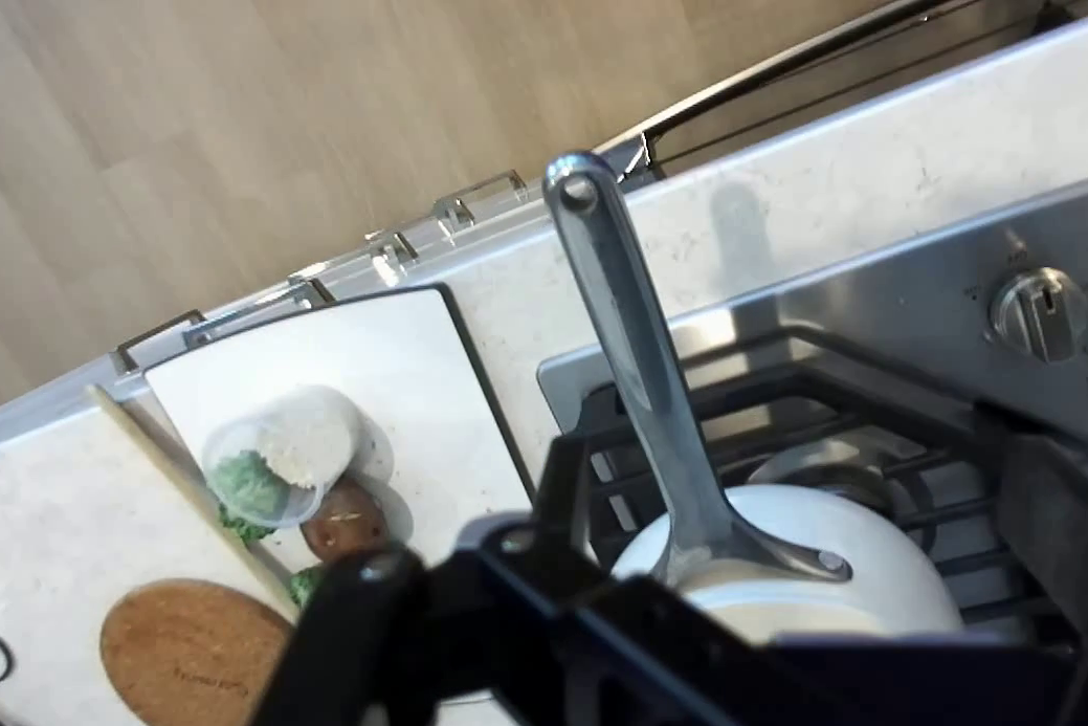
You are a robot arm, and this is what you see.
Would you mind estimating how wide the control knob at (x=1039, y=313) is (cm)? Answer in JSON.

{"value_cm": 4.7}

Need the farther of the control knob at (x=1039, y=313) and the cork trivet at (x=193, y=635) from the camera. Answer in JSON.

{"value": "cork trivet"}

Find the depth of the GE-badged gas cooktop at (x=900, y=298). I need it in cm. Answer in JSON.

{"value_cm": 40.4}

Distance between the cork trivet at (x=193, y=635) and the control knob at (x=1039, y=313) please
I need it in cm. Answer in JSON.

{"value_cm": 60.9}

